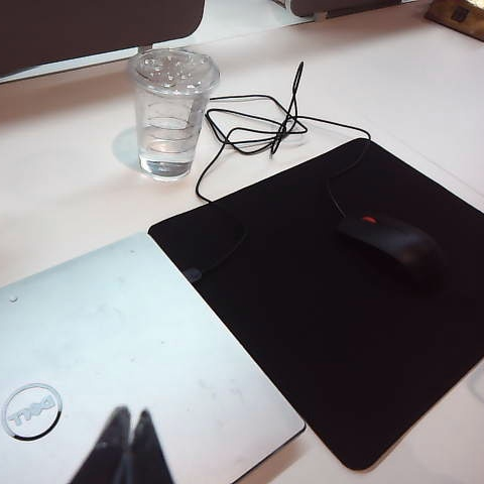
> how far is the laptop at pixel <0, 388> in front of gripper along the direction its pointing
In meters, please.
Approximately 0.175 m
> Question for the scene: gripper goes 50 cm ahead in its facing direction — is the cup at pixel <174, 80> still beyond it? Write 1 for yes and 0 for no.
0
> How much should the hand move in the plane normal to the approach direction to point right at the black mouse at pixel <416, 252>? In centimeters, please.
Right 23.9 cm / down 14.6 cm
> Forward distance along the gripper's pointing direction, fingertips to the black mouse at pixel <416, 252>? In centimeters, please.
Approximately 32.6 cm
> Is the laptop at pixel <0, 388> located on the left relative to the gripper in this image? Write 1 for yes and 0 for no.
1
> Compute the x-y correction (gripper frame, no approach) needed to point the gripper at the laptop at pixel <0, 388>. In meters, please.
Left 0.121 m / down 0.174 m
